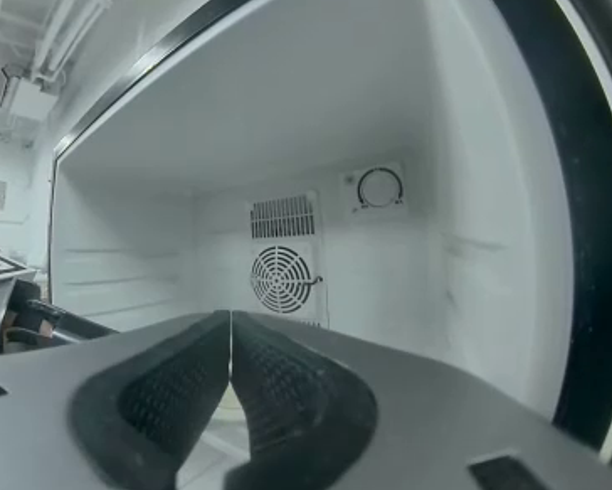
Tell me the distance between the camera and the surface at (51, 73). In feet, please. Roughly is fine.
4

Figure out whether the surface at (108, 63) or the surface at (411, 319) is nearer the camera.
surface at (411, 319)

If I'm looking through this camera, how far away is the surface at (89, 64) in feet? Roughly is fine.
5

